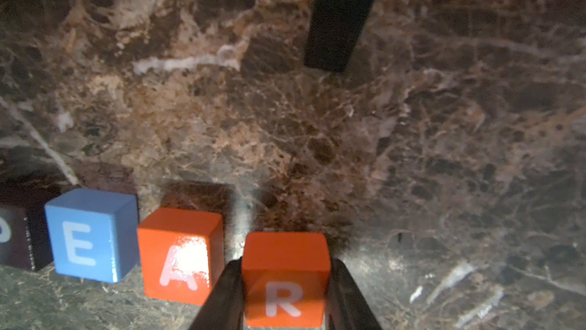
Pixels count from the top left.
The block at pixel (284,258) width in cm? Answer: Approximately 2.8 cm.
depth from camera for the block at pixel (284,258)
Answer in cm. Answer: Approximately 8.4 cm.
